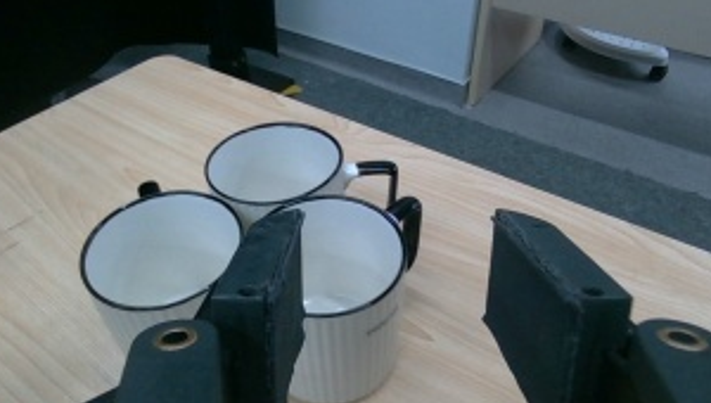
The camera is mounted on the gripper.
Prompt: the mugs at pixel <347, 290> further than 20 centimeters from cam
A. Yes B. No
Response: A.

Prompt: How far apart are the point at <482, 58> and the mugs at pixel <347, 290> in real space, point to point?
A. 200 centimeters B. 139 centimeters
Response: B.

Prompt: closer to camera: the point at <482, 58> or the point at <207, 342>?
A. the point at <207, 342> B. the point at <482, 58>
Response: A.

